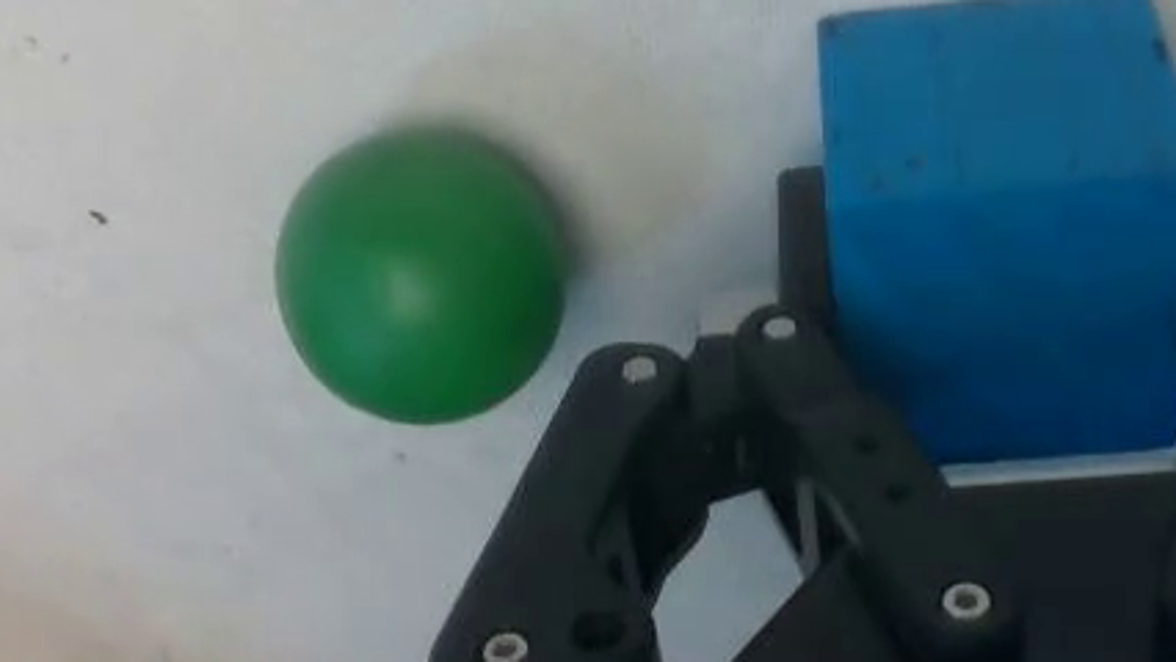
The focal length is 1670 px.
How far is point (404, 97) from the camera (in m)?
0.260
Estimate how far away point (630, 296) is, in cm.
28.6
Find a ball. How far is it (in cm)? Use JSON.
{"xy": [420, 271], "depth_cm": 23.6}
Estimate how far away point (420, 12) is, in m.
0.250
